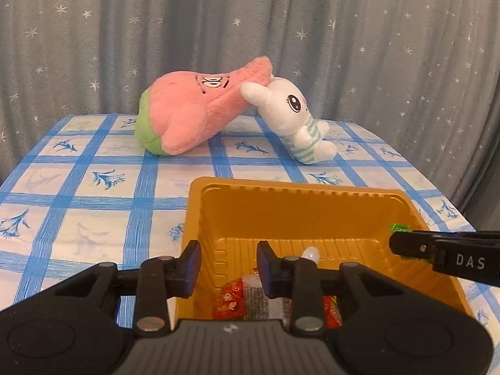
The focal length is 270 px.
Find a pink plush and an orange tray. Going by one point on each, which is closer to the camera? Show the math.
Pink plush: pixel (186, 107), depth ≈ 38.1 cm
Orange tray: pixel (230, 213), depth ≈ 29.1 cm
Comparison: 29.1 < 38.1
Answer: orange tray
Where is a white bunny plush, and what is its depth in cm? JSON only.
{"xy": [280, 102], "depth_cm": 38.8}
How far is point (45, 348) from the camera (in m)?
0.042
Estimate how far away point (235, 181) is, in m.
0.285
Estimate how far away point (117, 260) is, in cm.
26.0
